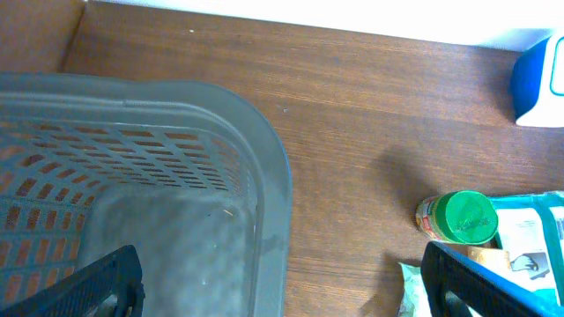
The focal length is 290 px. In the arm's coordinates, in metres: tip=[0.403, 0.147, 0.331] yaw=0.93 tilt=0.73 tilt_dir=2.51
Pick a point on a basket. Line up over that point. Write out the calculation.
Basket: pixel (145, 166)
Going straight down, the gripper lands at: (281, 252)
Error right in the image ≈ -0.149 m
Error up in the image ≈ 0.080 m
Image right, in the arm's axes = (cos(yaw), sin(yaw)) = (cos(0.93), sin(0.93)) = (0.598, 0.802)
Image up, in the arm's axes = (-sin(yaw), cos(yaw)) = (-0.802, 0.598)
Move = error right × image right + error up × image up = -0.149 × (0.598, 0.802) + 0.080 × (-0.802, 0.598) = (-0.153, -0.072) m
Target = tip + move = (0.403, 0.147) + (-0.153, -0.072) = (0.250, 0.075) m
Distance to move = √((-0.153)² + (-0.072)²) = 0.169 m
Lined up to begin with (within 0.02 m)? 0.169 ≥ 0.02, so no
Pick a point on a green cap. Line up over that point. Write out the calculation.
Green cap: pixel (464, 211)
Going straight down, the gripper lands at: (281, 252)
Error right in the image ≈ 0.227 m
Error up in the image ≈ 0.040 m
Image right, in the arm's axes = (cos(yaw), sin(yaw)) = (cos(0.93), sin(0.93)) = (0.598, 0.802)
Image up, in the arm's axes = (-sin(yaw), cos(yaw)) = (-0.802, 0.598)
Move = error right × image right + error up × image up = 0.227 × (0.598, 0.802) + 0.040 × (-0.802, 0.598) = (0.104, 0.206) m
Target = tip + move = (0.403, 0.147) + (0.104, 0.206) = (0.507, 0.353) m
Distance to move = √(0.104² + 0.206²) = 0.231 m
Lined up to begin with (within 0.02 m)? 0.231 ≥ 0.02, so no
